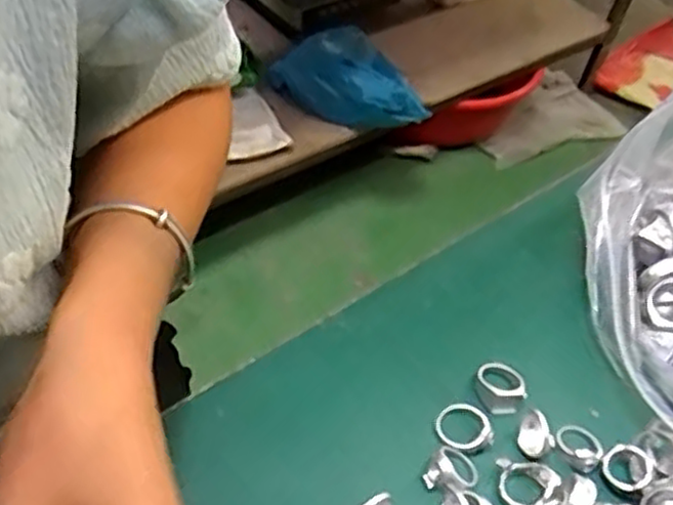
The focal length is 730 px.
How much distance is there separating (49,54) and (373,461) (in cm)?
21.7

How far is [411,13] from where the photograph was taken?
1550 millimetres

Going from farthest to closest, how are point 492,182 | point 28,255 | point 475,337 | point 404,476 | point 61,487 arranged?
point 492,182, point 475,337, point 404,476, point 28,255, point 61,487

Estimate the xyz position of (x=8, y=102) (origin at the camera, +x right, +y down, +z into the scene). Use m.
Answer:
(-0.104, -0.048, 0.226)

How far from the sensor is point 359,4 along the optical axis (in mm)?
1533

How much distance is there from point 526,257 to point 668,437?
12.4 centimetres

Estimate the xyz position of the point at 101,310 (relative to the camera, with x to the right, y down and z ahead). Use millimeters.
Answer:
(-82, 20, 250)

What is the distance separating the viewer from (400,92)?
50.80 inches

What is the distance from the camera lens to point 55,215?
0.260 metres

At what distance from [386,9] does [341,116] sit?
395 millimetres

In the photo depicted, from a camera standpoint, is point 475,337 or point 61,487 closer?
point 61,487

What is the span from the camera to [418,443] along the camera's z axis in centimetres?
34.0

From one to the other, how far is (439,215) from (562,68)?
58.1 cm

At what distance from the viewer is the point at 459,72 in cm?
163.3

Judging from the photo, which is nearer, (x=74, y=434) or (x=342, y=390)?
(x=74, y=434)

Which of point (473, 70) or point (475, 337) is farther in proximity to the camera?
point (473, 70)

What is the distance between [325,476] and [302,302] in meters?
1.024

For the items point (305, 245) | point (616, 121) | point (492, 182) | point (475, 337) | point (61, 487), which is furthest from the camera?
point (616, 121)

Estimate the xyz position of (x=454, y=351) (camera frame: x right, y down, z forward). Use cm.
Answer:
(5.9, 5.0, 37.4)

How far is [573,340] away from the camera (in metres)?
0.395

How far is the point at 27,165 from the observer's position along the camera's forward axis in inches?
9.43

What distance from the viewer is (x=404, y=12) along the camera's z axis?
154.9 cm

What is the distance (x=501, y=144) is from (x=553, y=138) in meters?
0.147
